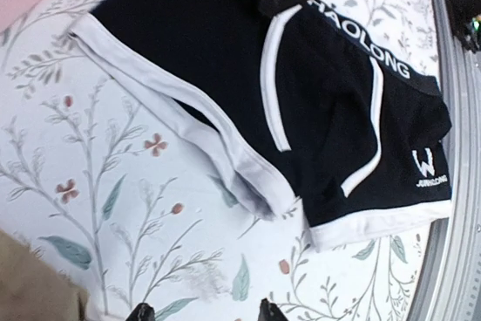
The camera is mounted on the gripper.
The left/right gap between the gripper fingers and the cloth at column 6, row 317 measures 104 mm to the left.
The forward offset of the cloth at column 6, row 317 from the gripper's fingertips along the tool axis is 8 mm.
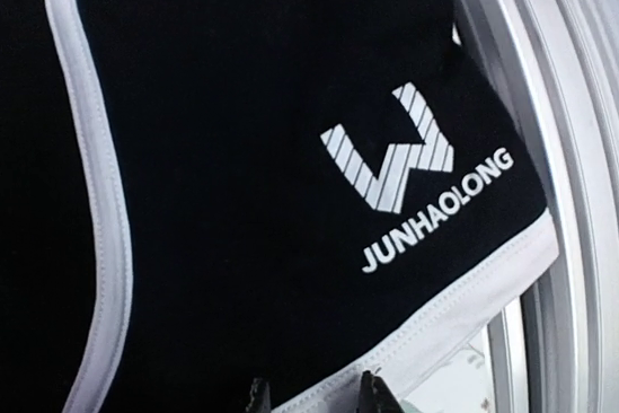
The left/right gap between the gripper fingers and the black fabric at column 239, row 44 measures 21 mm to the left.
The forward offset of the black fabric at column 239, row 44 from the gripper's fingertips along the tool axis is 44 mm.
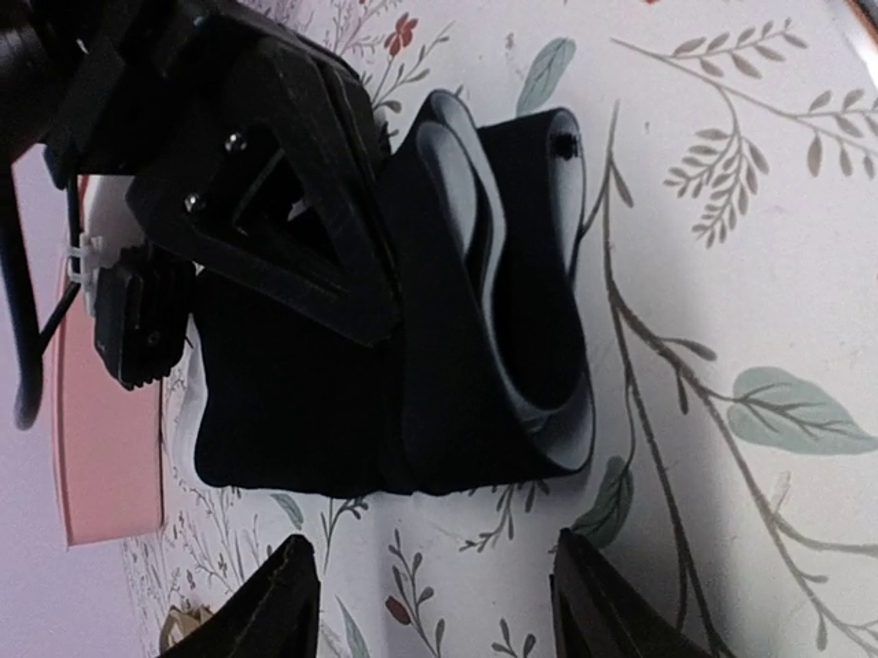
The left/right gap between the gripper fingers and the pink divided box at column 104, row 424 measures 234 mm to the left.
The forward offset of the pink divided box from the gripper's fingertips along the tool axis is 148 mm.
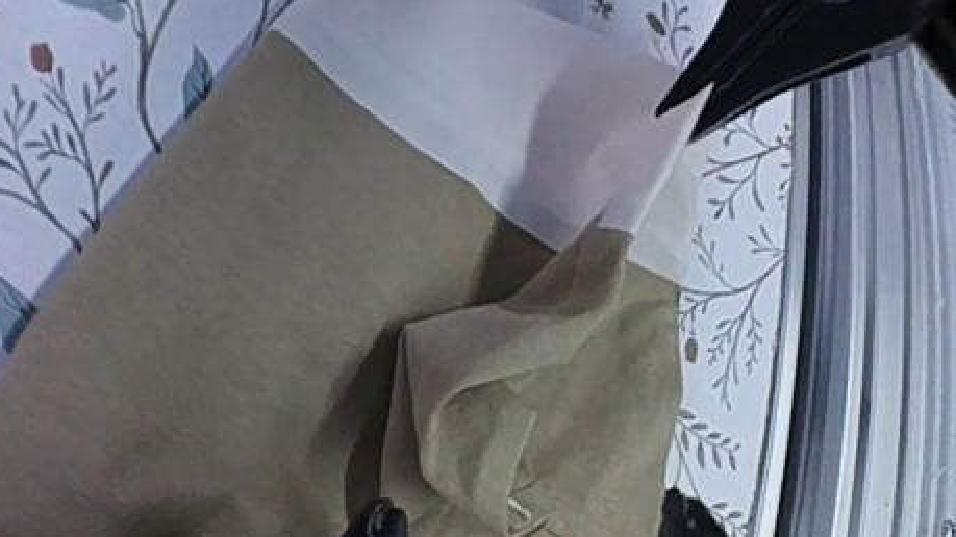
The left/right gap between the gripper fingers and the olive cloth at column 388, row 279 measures 37 mm to the left.
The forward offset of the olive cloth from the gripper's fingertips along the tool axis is 83 mm.
